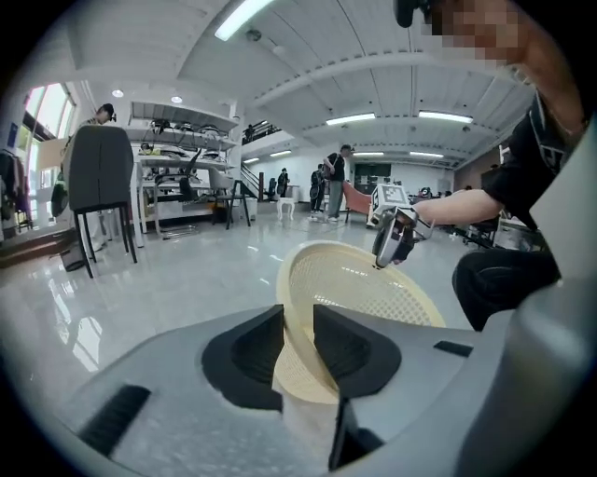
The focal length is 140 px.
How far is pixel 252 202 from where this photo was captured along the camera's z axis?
2.360 meters

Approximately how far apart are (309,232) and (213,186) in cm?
135.6

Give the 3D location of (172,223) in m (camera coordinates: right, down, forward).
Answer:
(-2.109, -0.213, 1.891)

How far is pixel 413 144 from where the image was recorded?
12.413 feet

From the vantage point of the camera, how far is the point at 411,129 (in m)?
2.875

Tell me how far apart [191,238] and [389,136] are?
593.1cm

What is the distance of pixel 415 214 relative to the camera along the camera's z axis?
0.811 feet

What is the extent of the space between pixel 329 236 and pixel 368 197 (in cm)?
156.3

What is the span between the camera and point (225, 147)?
226.9 cm

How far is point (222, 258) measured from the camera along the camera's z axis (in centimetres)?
85.9

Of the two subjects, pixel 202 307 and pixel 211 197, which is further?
pixel 211 197

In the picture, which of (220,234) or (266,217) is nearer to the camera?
(220,234)

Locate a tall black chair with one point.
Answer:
(98,171)

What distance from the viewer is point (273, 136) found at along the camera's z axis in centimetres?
473.0

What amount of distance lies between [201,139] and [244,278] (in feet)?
8.006

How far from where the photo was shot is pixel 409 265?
0.866 meters

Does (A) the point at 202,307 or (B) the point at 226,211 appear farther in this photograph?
(B) the point at 226,211

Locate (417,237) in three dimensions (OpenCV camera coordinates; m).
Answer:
(0.270, 0.003, 0.264)
